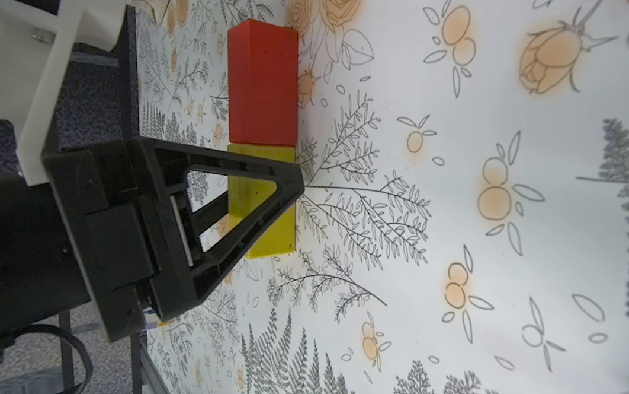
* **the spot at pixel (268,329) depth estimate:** 0.280 meters
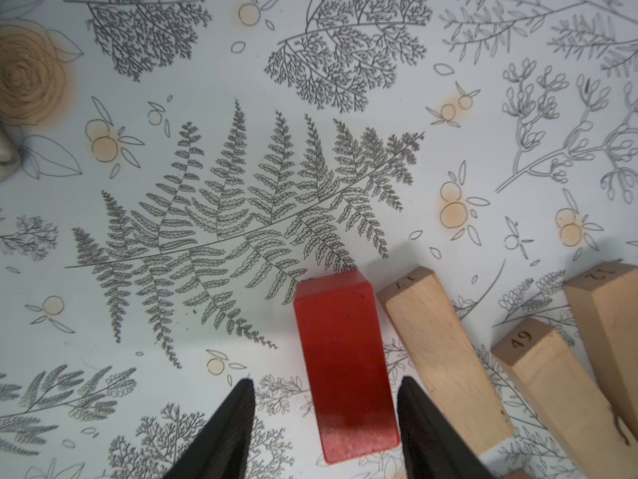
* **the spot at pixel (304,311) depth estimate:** 0.095 meters
